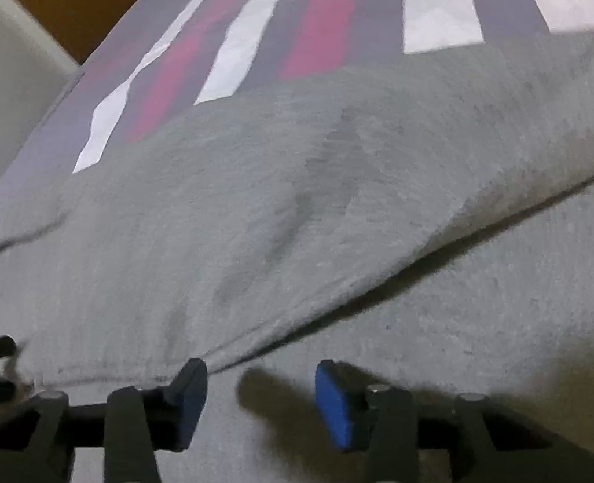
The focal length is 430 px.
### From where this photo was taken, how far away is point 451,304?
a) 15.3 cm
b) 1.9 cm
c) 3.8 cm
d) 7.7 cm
a)

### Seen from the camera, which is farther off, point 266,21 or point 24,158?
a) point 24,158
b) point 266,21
a)

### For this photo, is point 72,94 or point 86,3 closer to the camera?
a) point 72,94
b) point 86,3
a)

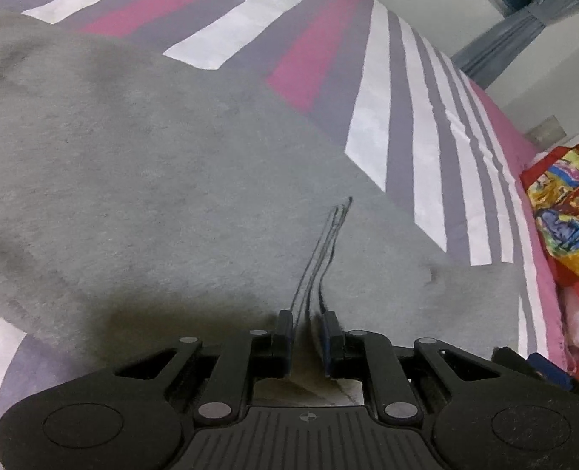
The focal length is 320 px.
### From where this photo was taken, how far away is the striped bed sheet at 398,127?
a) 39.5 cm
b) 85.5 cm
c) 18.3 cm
a)

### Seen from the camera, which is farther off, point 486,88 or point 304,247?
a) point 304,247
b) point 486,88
b)

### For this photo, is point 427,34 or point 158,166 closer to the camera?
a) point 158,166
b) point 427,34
a)

